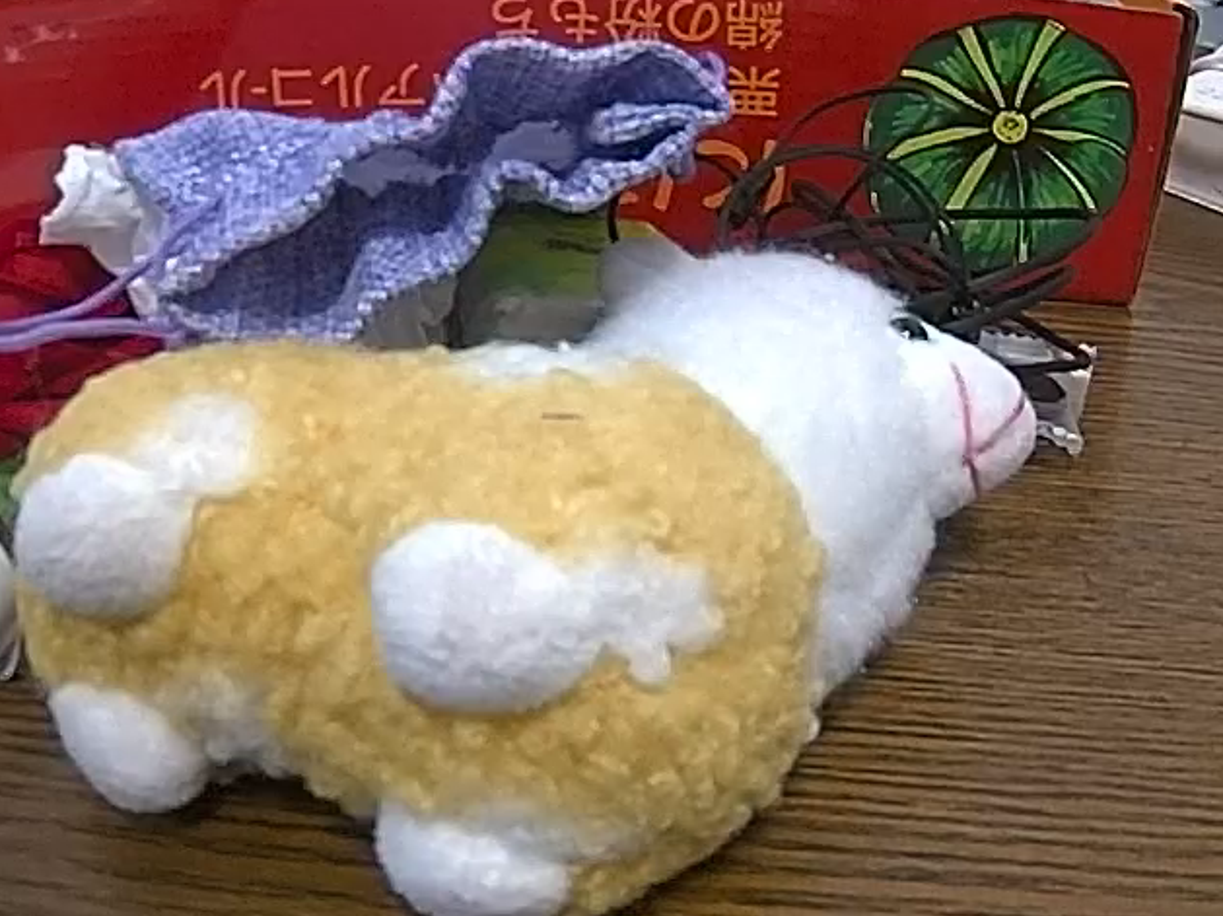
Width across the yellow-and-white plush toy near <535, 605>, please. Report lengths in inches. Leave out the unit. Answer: 2.5
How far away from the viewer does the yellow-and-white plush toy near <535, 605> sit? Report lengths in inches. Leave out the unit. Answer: 5.4
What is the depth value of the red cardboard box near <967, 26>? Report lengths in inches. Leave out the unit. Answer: 10.3
